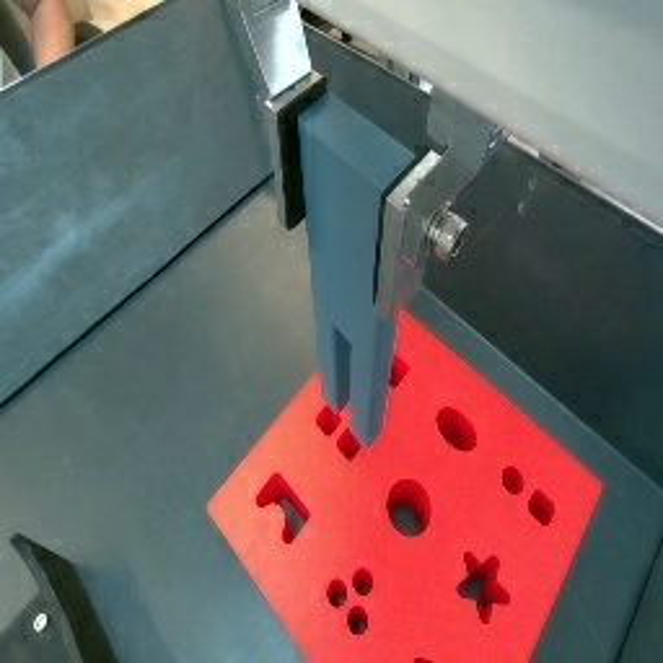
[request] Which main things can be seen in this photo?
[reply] Gripper jaws, a blue-grey pronged piece, a red board with holes, a dark grey bin
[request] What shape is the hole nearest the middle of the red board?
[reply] The hole nearest the middle of the red board is round.
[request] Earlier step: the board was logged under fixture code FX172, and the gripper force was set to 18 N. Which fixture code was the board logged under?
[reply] FX172
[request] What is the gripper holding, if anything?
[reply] A blue-grey two-pronged block
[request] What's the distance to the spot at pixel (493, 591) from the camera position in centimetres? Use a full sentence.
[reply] The estimated depth of the spot at pixel (493, 591) from the camera is 30.0 centimeters.
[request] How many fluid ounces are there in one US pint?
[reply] There are 16 US fluid ounces in one US pint.
